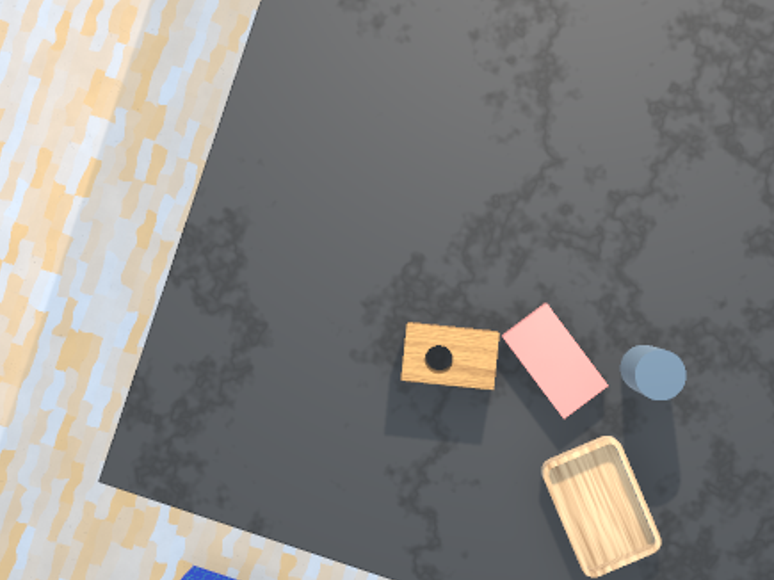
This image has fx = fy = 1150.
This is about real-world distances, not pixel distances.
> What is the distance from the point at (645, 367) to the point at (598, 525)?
approximately 6.7 inches
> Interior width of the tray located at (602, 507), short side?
approximately 2.6 inches
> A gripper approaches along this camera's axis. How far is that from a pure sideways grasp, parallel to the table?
approximately 87 deg
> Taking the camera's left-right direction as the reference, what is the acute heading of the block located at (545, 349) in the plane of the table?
approximately 53 deg
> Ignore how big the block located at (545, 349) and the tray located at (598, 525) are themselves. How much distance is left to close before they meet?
approximately 1.3 inches
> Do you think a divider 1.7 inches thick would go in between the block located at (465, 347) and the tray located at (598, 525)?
yes
